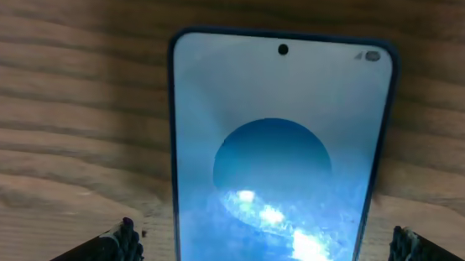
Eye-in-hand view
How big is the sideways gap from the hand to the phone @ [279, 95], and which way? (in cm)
0.5 to the right
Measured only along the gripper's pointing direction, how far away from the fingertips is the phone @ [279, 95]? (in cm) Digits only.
1.9
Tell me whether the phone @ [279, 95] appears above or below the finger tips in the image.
above
